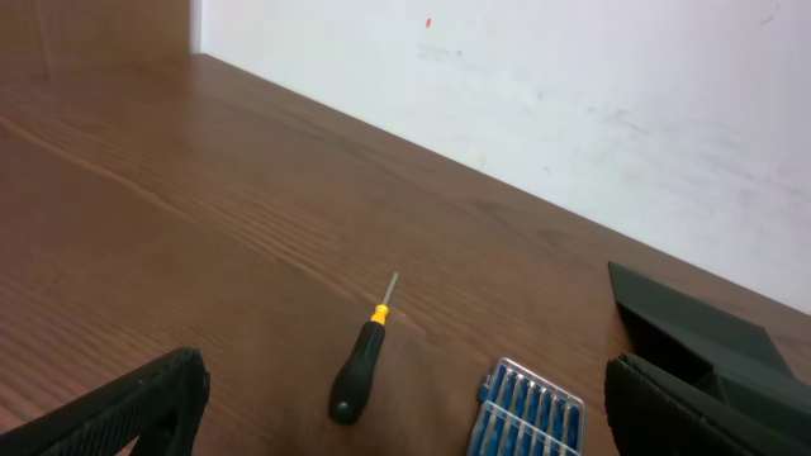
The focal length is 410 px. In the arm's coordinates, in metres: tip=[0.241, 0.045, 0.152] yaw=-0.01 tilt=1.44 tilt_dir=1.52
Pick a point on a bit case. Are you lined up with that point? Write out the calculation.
Bit case: at (531, 408)
Going straight down, the gripper lands: below the picture
Offset right in the picture ~ 0.139 m
Offset up in the picture ~ 0.108 m
Picture right, in the arm's axes = (cos(yaw), sin(yaw)) = (cos(-0.01), sin(-0.01)) = (1.000, -0.010)
Picture up, in the arm's axes = (-sin(yaw), cos(yaw)) = (0.010, 1.000)
Move = offset right * picture right + offset up * picture up = 0.139 * (1.000, -0.010) + 0.108 * (0.010, 1.000) = (0.140, 0.107) m
New position = tip + move = (0.241, 0.045) + (0.140, 0.107) = (0.381, 0.152) m
Length of the move = sqrt(0.140**2 + 0.107**2) = 0.176 m
Lined up (within 0.02 m)? 0.176 >= 0.02, so no
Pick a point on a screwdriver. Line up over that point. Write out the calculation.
Screwdriver: at (357, 373)
Going straight down, the gripper lands: below the picture
Offset right in the picture ~ 0.013 m
Offset up in the picture ~ 0.106 m
Picture right, in the arm's axes = (cos(yaw), sin(yaw)) = (cos(-0.01), sin(-0.01)) = (1.000, -0.010)
Picture up, in the arm's axes = (-sin(yaw), cos(yaw)) = (0.010, 1.000)
Move = offset right * picture right + offset up * picture up = 0.013 * (1.000, -0.010) + 0.106 * (0.010, 1.000) = (0.014, 0.106) m
New position = tip + move = (0.241, 0.045) + (0.014, 0.106) = (0.255, 0.151) m
Length of the move = sqrt(0.014**2 + 0.106**2) = 0.107 m
Lined up to begin with (within 0.02 m)? 0.107 >= 0.02, so no
